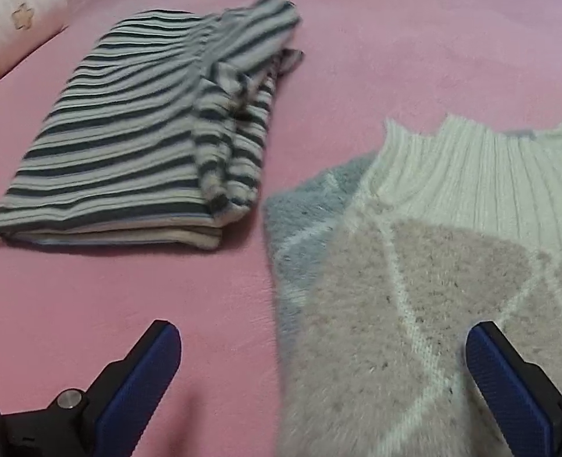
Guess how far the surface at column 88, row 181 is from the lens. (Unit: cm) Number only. 21
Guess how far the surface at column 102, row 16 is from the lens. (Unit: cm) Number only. 66
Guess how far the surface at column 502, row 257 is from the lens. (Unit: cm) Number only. 14
